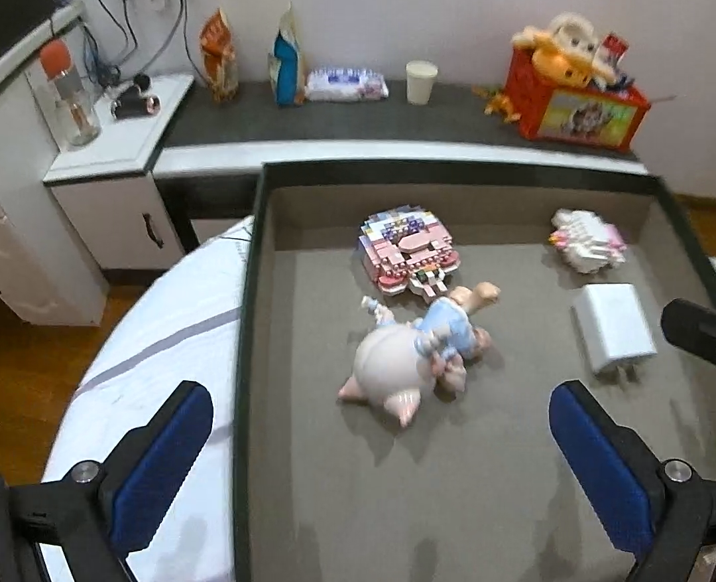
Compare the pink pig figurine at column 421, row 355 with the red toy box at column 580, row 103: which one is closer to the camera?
the pink pig figurine
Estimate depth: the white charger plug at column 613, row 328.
20.0 centimetres
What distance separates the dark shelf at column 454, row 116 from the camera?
87.9 centimetres
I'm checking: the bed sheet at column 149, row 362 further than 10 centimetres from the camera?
yep
